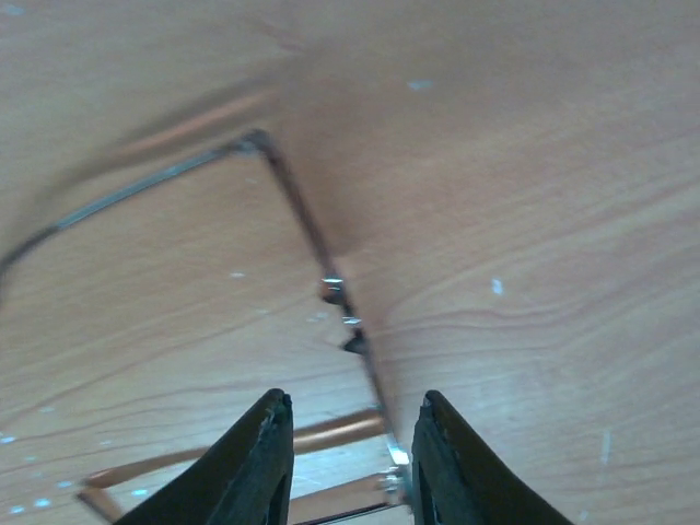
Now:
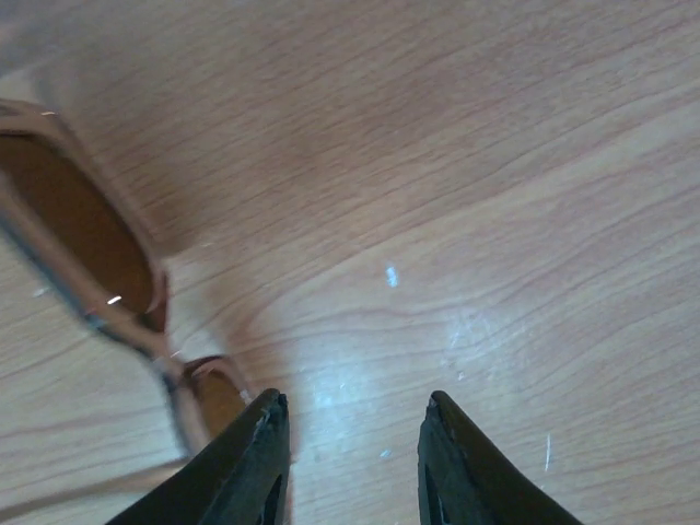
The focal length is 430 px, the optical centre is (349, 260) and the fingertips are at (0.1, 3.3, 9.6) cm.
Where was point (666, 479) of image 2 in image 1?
out of view
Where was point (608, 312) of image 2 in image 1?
[655, 328]
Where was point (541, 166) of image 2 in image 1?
[610, 213]
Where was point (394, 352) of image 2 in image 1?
[493, 347]
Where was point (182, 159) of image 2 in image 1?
[361, 187]
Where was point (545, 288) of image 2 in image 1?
[608, 305]
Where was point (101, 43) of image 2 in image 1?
[321, 107]
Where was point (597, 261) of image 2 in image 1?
[647, 287]
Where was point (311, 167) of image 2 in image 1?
[449, 201]
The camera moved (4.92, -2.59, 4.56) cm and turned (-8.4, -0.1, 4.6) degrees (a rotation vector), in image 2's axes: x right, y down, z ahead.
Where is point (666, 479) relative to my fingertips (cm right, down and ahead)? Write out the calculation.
Match in image 1: out of view, so can't triangulate
Depth by eye ≈ 16.6 cm
Right of the camera ≈ 12.4 cm
Down from the camera ≈ 8.6 cm
From the fingertips = (right, down, depth) - fingertips = (12.4, 8.6, 16.6) - (0.1, 3.3, 9.6) = (12.3, 5.3, 7.0) cm
If I closed now, would that point be between the fingertips? no
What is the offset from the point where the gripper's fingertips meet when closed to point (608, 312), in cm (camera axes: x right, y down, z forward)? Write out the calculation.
Match in image 1: (655, 328)
Lens distortion: small
With the camera's turn undone = (655, 328) rotated by (8.4, 0.1, -4.6) degrees = (656, 240)
Parallax in y = 240 - 312 = -72 px
Pixels from centre = 240 - 260 = -20 px
Depth = (focal length × move down - pixels from centre × move ahead) / parallax = (430 × (-2.59) - (-20) × 4.56) / (-72) = (-1113.7 - (-91.2)) / (-72) = -1022.5 / (-72) = 14.2 cm
Right of the camera = (x - centre x) × depth / focal length = (608 - 349) × 14.2 / 430 = 8.6 cm
Down from the camera = (y - centre y) × depth / focal length = (312 - 260) × 14.2 / 430 = 1.7 cm
From the fingertips = (right, down, depth) - fingertips = (8.6, 1.7, 14.2) - (0.1, 3.3, 9.6) = (8.5, -1.6, 4.6) cm
If I closed now, would that point be between the fingertips? no
